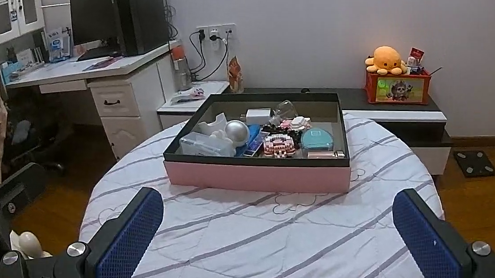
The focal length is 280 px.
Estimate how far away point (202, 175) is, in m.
0.397
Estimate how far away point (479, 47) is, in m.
1.288
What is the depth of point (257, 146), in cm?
47.0
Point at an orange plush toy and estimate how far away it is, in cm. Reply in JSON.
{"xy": [386, 60], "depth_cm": 124.0}
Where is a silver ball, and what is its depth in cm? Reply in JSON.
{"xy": [237, 132], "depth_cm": 45.7}
